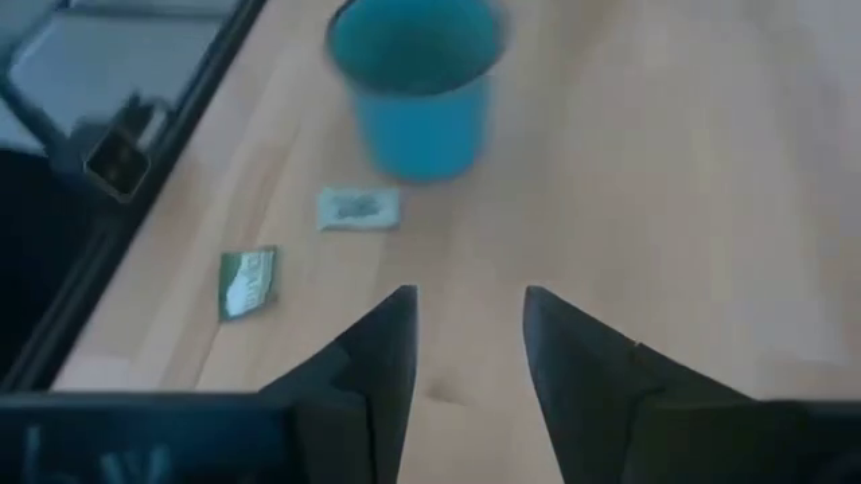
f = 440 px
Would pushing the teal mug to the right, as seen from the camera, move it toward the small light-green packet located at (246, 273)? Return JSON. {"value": "no"}
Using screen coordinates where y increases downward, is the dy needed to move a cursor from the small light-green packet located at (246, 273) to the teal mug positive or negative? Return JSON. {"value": "negative"}
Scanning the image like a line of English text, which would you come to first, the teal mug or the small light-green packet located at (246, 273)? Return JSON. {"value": "the small light-green packet"}
